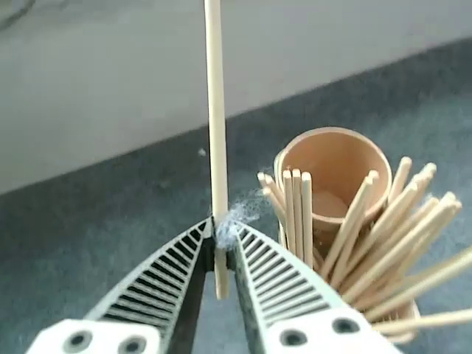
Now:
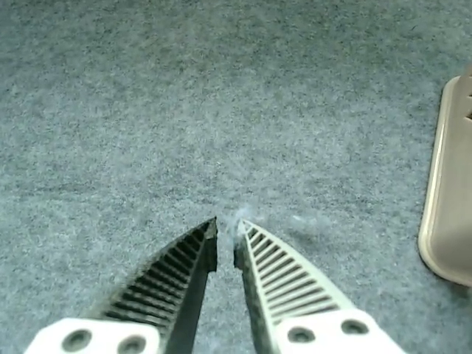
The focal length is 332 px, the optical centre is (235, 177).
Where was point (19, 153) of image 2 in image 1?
out of view
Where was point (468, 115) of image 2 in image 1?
hidden
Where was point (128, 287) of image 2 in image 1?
on the gripper
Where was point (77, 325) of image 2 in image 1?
on the gripper
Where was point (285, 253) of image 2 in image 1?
on the gripper
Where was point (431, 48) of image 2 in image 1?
[267, 211]
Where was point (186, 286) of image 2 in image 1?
on the gripper
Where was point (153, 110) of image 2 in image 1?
hidden
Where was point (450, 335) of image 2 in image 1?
out of view
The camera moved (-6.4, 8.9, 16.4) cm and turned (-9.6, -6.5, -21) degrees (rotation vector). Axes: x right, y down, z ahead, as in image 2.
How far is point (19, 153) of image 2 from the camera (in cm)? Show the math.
Match in image 1: out of view, so can't triangulate
Depth ~ 22.3 cm
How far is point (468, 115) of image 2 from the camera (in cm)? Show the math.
Match in image 1: hidden, so can't triangulate
Depth ~ 19.4 cm
